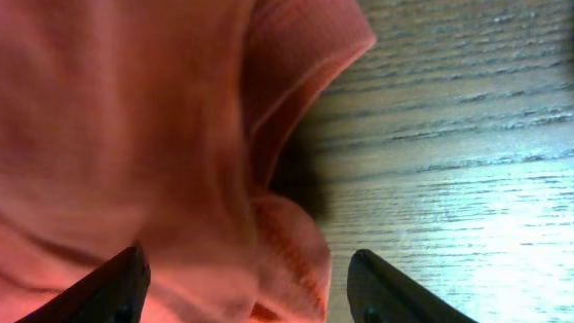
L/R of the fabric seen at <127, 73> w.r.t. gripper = Left.
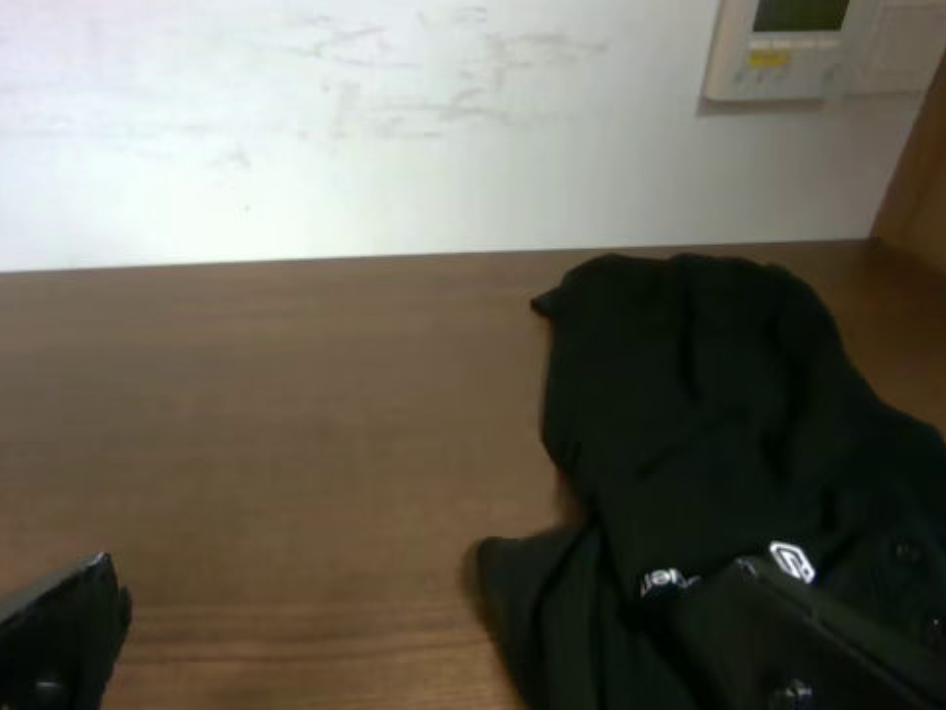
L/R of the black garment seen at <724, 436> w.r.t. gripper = Right.
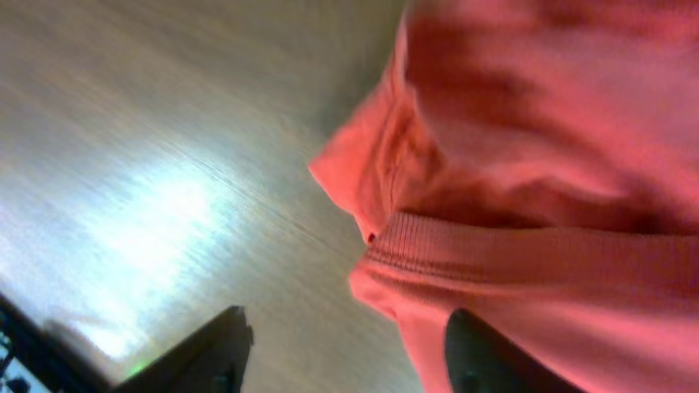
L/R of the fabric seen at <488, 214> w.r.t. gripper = Right.
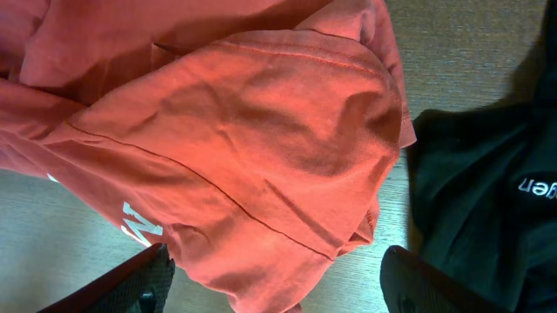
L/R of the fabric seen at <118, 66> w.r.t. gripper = Left.
